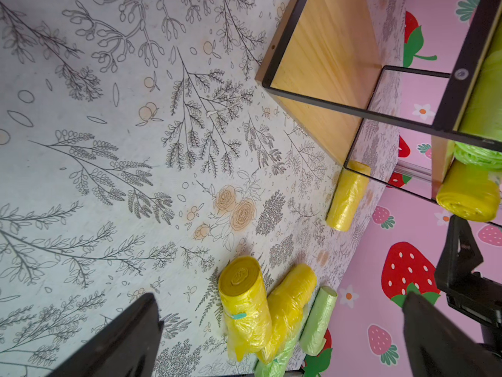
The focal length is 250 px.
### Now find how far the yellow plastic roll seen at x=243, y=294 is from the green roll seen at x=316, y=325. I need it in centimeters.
40.3

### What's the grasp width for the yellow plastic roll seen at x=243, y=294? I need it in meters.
0.053

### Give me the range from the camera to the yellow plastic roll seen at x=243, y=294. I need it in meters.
0.273

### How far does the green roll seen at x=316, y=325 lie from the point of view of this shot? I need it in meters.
0.587

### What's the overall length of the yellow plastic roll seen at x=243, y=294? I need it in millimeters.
122

